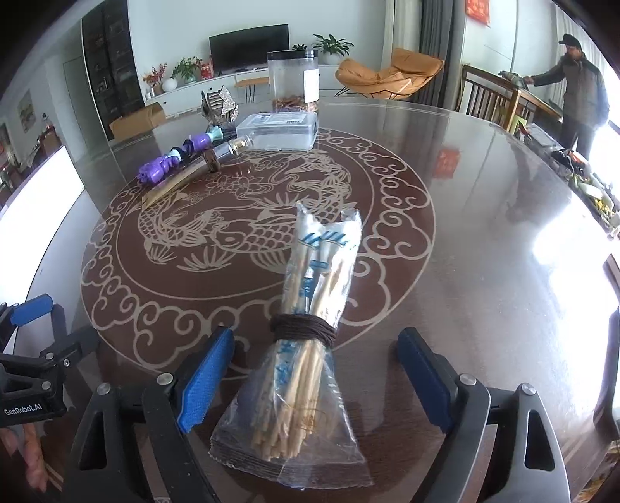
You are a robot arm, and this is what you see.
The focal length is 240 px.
The distance from the camera to the dark patterned bench seen at (484, 232) is 0.171 meters.
The straight-line distance between the point at (132, 375) and the dark patterned bench seen at (484, 232) is 0.288 meters.
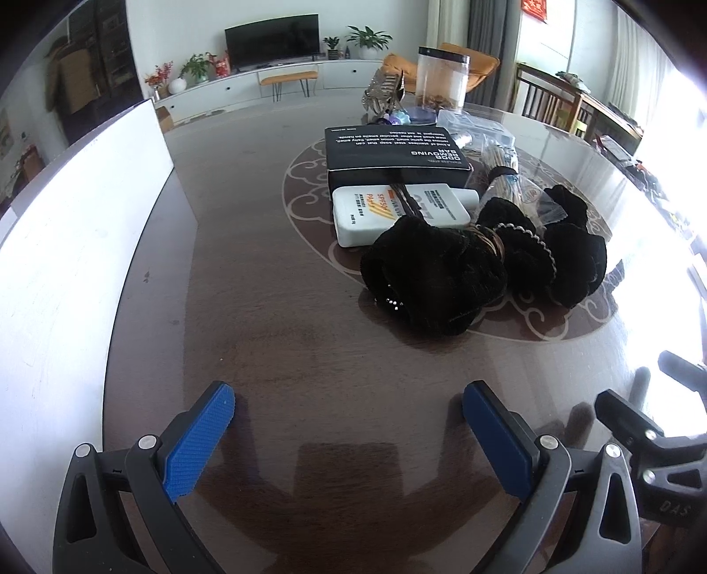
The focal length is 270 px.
The distance from the camera to the black box seen at (396, 154) is 0.166 meters.
The straight-line distance between the point at (169, 198) and the point at (513, 356) is 0.309 meters.
